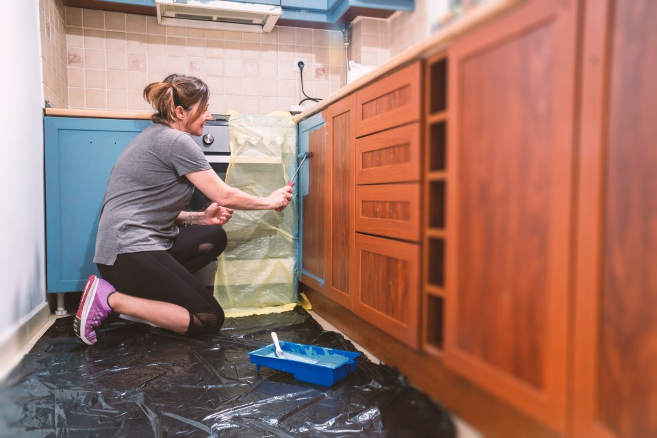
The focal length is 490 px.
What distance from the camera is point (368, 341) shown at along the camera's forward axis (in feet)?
4.27

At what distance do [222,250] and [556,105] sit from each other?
1536mm

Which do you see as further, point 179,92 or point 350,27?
point 179,92

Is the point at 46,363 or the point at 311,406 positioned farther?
the point at 46,363

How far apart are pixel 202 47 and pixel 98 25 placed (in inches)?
17.9

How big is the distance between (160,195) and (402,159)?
0.87 meters

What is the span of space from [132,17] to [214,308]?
1.50 metres

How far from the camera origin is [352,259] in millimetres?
1366

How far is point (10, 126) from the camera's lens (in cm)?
129

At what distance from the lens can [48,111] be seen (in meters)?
1.72

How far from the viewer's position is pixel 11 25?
131cm

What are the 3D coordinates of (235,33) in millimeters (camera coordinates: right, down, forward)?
(-453, -902, 2361)

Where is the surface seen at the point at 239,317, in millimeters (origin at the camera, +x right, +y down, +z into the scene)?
(-320, 352, 1744)

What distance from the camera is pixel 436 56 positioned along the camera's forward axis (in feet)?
1.64

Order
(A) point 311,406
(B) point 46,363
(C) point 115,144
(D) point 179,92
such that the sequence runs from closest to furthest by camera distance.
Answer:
(A) point 311,406
(B) point 46,363
(D) point 179,92
(C) point 115,144

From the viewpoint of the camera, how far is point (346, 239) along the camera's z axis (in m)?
1.41

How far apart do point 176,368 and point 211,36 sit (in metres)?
1.67

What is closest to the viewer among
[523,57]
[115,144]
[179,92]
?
[523,57]

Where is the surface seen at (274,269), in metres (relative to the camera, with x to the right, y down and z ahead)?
(-0.21, 0.19, 1.86)

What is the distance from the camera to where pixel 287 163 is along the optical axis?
6.13 feet

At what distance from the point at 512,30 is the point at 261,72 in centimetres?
213

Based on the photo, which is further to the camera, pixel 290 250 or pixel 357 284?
pixel 290 250

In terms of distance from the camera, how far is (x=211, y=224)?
5.83ft
